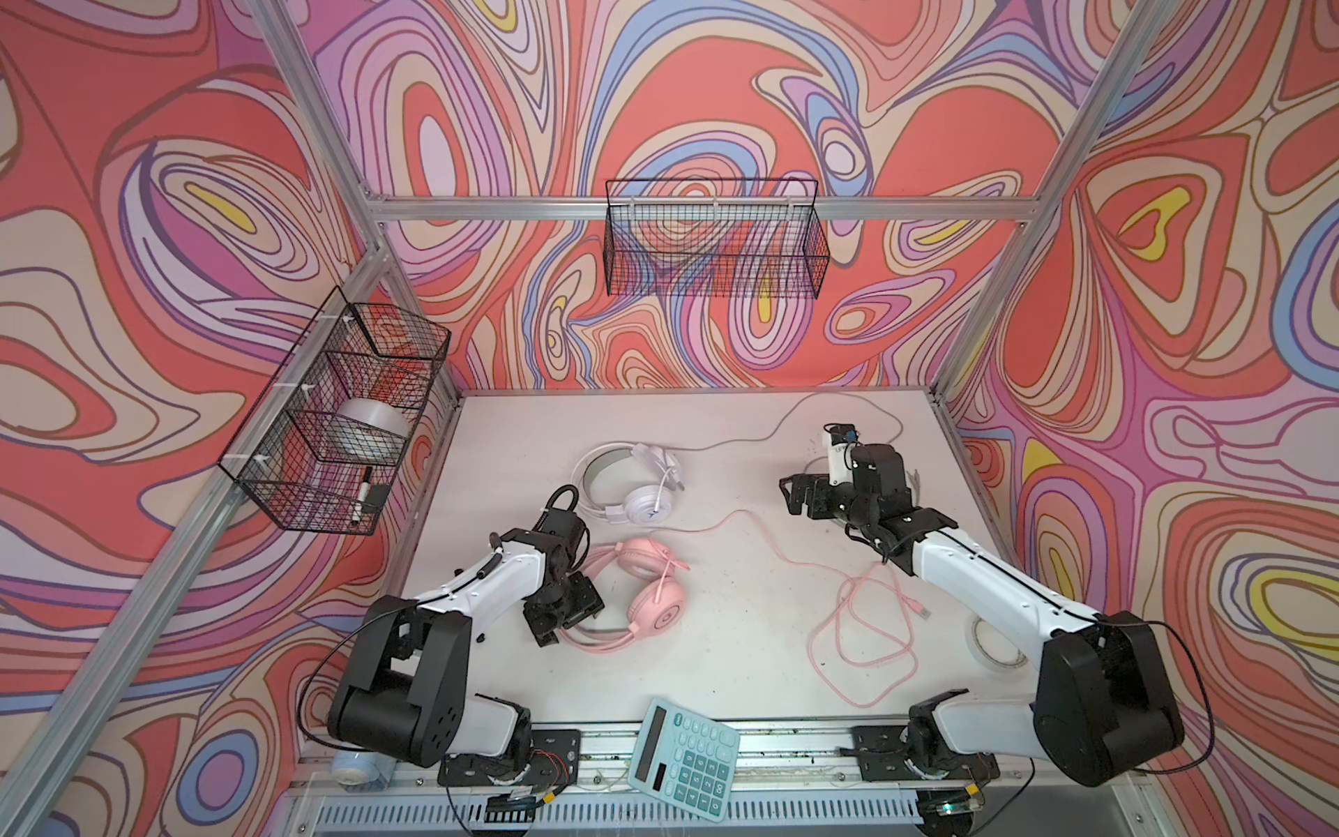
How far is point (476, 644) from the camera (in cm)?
84.6
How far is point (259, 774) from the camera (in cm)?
67.1
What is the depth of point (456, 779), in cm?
72.1
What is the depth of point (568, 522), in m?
0.75
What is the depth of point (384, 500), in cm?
73.0
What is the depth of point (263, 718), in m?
0.68
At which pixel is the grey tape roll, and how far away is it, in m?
(379, 432), 0.715 m
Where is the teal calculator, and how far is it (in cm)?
(681, 755), 72.7 cm
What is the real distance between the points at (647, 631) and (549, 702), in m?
0.20
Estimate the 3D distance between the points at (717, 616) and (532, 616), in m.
0.31
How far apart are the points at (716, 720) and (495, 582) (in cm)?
42.8
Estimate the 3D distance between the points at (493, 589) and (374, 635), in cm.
11.6
